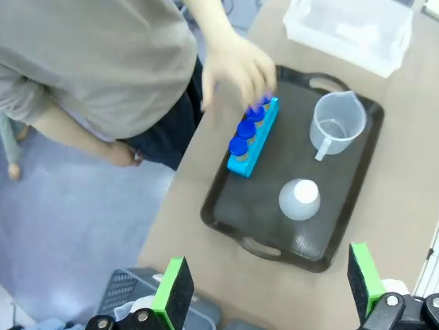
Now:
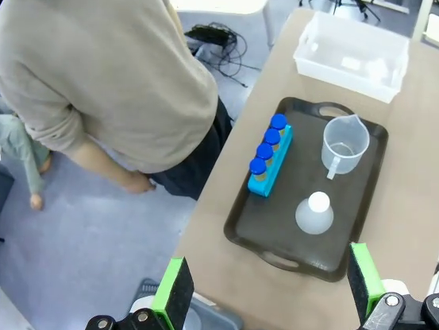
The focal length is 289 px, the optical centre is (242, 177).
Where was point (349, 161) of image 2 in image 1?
[341, 143]
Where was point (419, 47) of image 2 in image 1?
[420, 19]
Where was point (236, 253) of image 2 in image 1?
[214, 238]
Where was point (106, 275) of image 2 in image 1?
[86, 245]
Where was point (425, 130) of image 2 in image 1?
[424, 111]
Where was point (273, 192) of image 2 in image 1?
[255, 171]
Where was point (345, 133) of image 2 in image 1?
[338, 111]
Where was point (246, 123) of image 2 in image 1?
[227, 92]
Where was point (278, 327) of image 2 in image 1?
[258, 317]
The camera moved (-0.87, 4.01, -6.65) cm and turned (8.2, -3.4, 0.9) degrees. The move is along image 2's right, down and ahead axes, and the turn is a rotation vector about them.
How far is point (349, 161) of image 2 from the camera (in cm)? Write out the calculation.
Match in image 1: (341, 143)
Lens distortion: too large to triangulate
Depth by eye ≈ 55.8 cm
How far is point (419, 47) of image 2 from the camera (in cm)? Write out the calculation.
Match in image 1: (420, 19)
Lens distortion: too large to triangulate
Depth by eye ≈ 72.8 cm
